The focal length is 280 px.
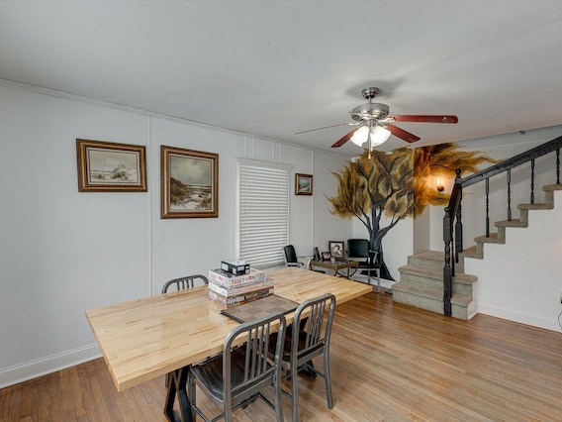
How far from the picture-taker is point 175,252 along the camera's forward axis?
3.41 m

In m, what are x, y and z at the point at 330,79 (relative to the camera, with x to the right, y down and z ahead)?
(0.40, -1.06, 2.27)

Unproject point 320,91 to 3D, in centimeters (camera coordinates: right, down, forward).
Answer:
(35, -106, 251)

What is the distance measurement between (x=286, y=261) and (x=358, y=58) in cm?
324

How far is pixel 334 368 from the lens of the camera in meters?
2.67

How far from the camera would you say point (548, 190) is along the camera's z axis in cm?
346

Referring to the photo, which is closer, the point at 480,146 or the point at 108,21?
the point at 108,21

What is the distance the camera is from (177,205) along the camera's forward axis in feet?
11.1

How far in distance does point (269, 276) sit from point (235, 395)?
1342 millimetres

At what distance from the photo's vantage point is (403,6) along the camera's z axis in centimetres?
143

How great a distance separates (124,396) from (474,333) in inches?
147

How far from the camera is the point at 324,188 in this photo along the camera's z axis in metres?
5.30

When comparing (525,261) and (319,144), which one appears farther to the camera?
(319,144)

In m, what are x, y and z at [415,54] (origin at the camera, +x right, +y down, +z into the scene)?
(0.90, -1.04, 1.88)

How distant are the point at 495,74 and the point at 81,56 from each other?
3025 mm

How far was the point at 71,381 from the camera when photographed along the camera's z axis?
2481mm

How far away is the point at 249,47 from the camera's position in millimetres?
1814

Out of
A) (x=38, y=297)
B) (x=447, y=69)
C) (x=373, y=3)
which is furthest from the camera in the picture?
(x=38, y=297)

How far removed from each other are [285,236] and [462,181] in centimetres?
276

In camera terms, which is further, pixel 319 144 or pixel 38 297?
pixel 319 144

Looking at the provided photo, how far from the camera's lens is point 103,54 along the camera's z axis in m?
1.93

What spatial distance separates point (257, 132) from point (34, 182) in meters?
2.52

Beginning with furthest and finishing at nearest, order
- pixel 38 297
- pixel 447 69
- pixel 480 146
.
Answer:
pixel 480 146
pixel 38 297
pixel 447 69
